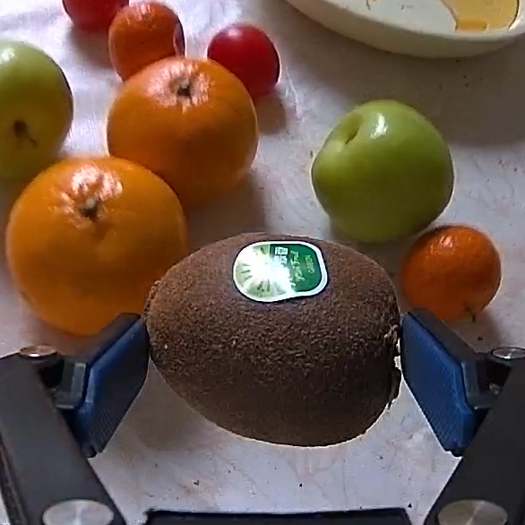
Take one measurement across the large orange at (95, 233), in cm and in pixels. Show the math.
True size ~ 5.9 cm
Endpoints: (35, 311), (145, 169)
Apparent size = sqrt((145 - 35)**2 + (311 - 169)**2) = 180 px
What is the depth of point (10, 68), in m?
0.234
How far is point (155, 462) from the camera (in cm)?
20.2
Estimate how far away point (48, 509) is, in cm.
6.2
